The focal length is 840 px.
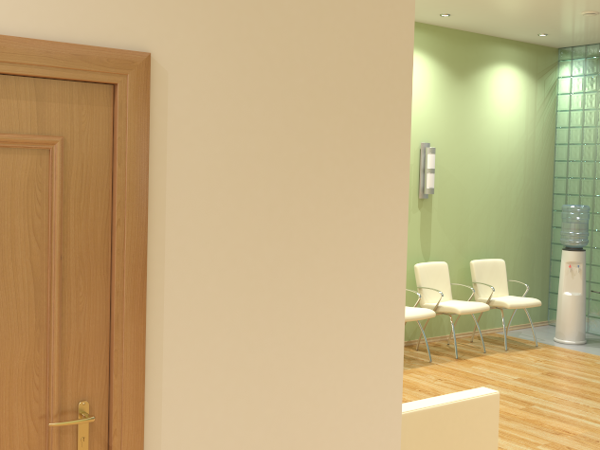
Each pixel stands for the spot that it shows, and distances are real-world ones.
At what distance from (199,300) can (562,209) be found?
7.13 meters

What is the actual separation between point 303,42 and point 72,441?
55.4 inches

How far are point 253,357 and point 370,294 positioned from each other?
51cm

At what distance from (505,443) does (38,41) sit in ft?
14.4

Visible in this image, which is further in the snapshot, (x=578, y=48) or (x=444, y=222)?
(x=578, y=48)

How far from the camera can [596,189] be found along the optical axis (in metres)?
9.43

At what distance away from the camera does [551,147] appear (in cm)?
991

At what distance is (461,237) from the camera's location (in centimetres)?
910

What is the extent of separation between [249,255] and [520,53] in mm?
7586

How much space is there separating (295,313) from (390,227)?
0.49m

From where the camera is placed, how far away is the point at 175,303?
255 cm

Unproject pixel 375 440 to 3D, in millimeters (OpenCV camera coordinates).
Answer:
(276, 781, 3054)

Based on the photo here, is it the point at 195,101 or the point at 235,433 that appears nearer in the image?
the point at 195,101

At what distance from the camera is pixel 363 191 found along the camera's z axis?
294 cm

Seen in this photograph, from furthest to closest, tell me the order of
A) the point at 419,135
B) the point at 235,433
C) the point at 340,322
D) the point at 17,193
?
1. the point at 419,135
2. the point at 340,322
3. the point at 235,433
4. the point at 17,193

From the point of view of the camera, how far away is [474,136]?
9.12 meters

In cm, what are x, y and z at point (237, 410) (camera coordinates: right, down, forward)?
(-20, 59, 270)

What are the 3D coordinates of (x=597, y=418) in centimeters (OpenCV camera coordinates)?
(224, 146, 620)

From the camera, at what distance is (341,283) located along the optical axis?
291 centimetres

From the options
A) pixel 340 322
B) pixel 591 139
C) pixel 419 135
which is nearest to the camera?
pixel 340 322

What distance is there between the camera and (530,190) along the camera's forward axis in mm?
9730

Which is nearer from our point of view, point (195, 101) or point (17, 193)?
point (17, 193)

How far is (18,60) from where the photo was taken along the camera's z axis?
2.22m
